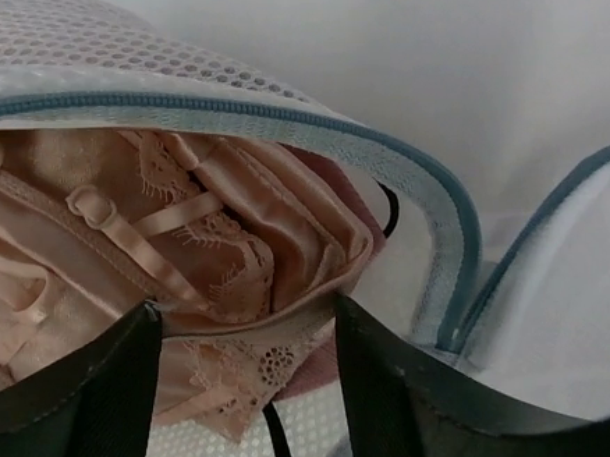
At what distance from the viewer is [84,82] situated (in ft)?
0.350

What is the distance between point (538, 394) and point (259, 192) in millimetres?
134

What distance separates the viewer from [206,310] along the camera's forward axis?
14.9 centimetres

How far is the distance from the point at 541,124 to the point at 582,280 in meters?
0.057

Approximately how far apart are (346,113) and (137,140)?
0.346ft

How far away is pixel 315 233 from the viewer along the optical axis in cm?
15.4

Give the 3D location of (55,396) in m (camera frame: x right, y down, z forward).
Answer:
(-0.039, 0.026, 0.080)

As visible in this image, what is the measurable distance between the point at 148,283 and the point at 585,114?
0.527ft

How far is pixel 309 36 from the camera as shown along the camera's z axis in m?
0.226

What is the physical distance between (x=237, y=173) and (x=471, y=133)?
10.5 cm

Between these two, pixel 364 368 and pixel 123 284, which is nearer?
pixel 364 368

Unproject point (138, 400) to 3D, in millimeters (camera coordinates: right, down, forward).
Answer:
(-36, 38, 116)

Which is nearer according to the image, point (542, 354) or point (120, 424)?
point (120, 424)

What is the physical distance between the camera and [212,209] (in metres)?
0.147

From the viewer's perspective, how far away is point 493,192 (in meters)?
0.209

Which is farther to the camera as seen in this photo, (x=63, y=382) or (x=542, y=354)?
(x=542, y=354)

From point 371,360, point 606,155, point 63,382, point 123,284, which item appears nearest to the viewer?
point 63,382

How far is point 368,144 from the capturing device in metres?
0.137

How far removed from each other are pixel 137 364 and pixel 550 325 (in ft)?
0.505

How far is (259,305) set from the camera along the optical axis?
0.511 feet

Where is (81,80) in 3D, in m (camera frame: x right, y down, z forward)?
(-0.045, -0.030, 0.107)

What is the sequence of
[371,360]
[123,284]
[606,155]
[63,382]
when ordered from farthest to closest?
[606,155] > [123,284] > [371,360] > [63,382]

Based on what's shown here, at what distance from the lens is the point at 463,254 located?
19.8 centimetres
